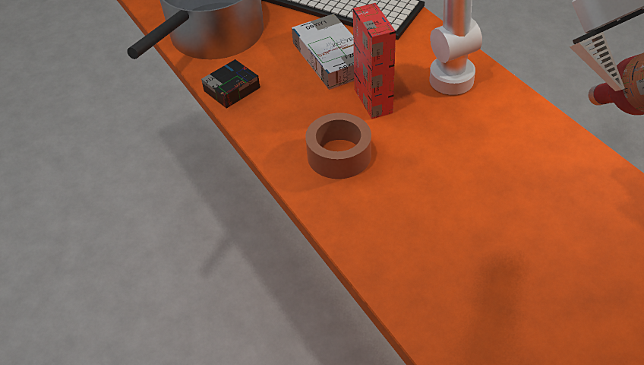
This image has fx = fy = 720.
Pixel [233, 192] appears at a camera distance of 2.2 meters.
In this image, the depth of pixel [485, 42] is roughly 2.7 meters.
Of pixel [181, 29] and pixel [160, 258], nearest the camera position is pixel [181, 29].
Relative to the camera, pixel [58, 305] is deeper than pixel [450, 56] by 0.7 meters.
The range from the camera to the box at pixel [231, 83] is 1.3 meters.
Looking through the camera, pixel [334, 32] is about 1.4 meters away.
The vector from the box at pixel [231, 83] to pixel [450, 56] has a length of 0.4 meters.
